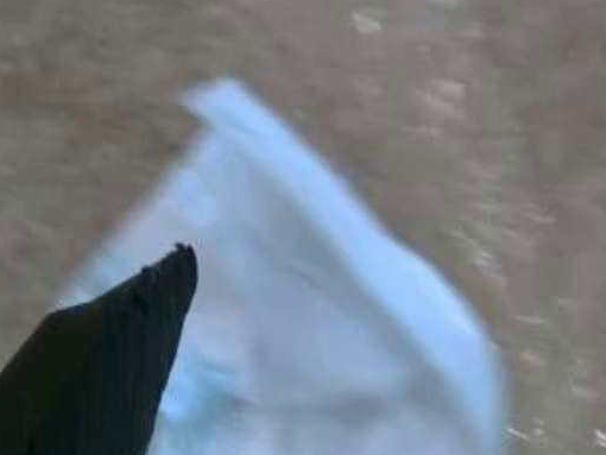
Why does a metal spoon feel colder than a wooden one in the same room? Metal conducts heat away from your hand faster than wood does.
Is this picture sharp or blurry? Quite blurry
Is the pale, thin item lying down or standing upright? It seems to be lying down on the brown surface.
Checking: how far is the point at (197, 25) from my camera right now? 168 millimetres
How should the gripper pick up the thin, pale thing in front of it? Pinch an edge gently and lift slowly
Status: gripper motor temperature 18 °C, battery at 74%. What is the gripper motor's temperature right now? The gripper motor is at 18 °C.
